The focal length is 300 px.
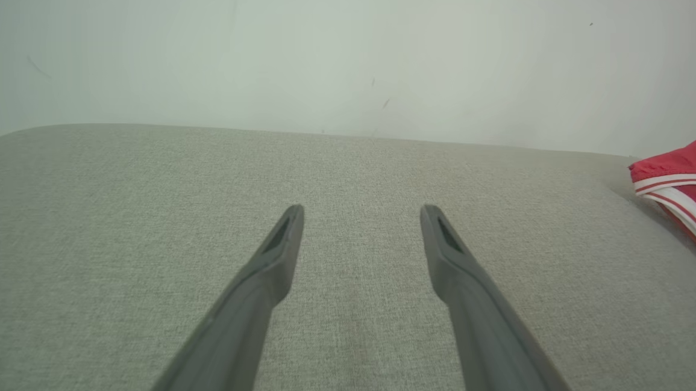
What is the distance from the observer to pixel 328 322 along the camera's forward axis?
176mm

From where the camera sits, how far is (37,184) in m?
0.247

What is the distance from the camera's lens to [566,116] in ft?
2.035

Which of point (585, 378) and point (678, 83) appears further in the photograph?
point (678, 83)

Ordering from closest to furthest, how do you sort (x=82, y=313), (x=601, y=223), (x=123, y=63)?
(x=82, y=313) < (x=601, y=223) < (x=123, y=63)

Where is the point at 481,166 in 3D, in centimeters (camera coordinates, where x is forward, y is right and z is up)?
(36.1, 16.6, 3.7)

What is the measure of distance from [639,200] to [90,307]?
55.2 centimetres

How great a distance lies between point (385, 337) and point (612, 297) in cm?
18.6

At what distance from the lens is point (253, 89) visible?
50.4 cm

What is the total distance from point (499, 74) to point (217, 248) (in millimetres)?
577

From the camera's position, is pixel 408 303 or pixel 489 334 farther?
pixel 408 303

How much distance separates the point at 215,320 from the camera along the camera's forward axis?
2.58 inches

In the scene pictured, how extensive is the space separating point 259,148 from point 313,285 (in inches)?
7.86

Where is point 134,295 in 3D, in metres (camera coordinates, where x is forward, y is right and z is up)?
(0.175, -0.126, -0.059)

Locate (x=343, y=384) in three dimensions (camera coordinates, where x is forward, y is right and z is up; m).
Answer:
(0.154, -0.003, -0.097)

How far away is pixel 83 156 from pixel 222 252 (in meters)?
0.211

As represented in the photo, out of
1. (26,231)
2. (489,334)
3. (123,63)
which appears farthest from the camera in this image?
(123,63)

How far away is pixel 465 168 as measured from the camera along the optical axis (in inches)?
13.70

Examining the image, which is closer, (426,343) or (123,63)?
(426,343)

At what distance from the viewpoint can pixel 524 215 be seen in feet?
0.923

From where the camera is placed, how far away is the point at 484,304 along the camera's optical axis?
66 millimetres

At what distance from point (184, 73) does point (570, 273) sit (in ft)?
1.879

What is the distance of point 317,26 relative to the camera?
1.505 ft
